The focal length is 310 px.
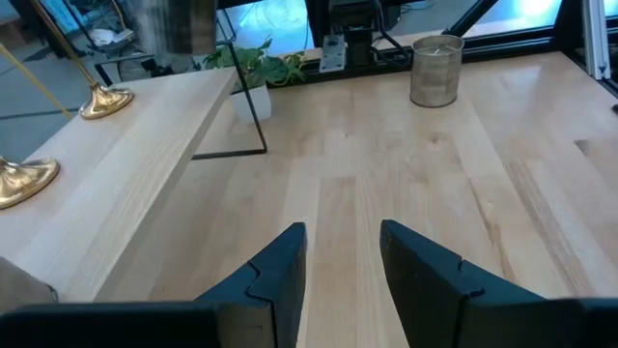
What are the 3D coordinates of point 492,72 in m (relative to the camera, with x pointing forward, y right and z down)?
(0.548, 0.321, -0.184)

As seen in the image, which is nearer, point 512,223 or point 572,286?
point 572,286

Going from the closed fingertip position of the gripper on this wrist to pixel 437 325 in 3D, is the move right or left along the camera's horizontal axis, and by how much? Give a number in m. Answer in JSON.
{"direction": "right", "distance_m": 0.017}

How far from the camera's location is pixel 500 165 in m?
0.391

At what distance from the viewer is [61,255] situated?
0.711 ft

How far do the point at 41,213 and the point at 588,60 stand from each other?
74.5cm

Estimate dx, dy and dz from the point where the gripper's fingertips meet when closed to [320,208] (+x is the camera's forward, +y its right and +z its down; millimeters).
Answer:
(287, 1, 20)

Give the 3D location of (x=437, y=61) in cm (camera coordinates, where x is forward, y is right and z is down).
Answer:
(46.0, 18.7, -17.1)

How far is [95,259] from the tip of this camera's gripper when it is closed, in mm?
189

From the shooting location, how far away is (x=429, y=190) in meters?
0.383

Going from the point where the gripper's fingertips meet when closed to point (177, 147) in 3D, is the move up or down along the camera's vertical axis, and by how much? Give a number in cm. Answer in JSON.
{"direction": "up", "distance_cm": 4.7}

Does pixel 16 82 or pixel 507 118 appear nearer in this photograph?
pixel 507 118

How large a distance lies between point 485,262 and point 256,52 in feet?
1.446

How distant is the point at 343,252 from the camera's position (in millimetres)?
344

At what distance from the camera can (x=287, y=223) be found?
1.275ft

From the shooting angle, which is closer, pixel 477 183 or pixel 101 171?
pixel 101 171

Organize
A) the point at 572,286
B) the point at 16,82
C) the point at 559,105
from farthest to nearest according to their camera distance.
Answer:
1. the point at 16,82
2. the point at 559,105
3. the point at 572,286

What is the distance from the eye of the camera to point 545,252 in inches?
11.85

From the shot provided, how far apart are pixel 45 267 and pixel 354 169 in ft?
1.106

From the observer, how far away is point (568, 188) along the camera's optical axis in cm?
34.7

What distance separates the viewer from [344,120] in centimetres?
52.7

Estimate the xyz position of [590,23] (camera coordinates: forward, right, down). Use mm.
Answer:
(492, 443, -244)

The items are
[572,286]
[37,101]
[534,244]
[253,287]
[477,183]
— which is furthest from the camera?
[37,101]

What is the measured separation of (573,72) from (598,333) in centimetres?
64.0

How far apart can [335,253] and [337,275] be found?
2.6 centimetres

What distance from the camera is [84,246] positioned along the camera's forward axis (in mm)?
219

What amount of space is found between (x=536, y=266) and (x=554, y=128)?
230mm
